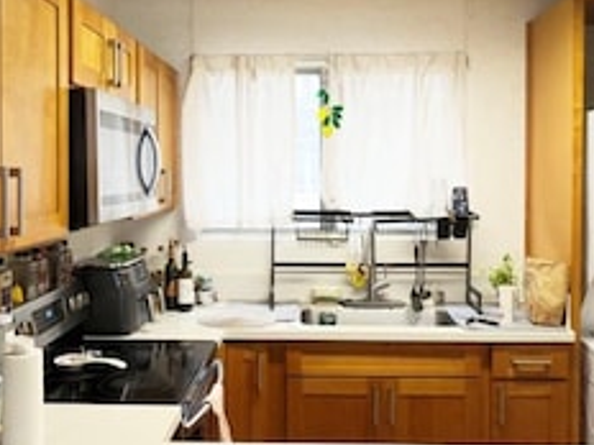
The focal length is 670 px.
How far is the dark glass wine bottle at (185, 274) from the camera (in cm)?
327.4
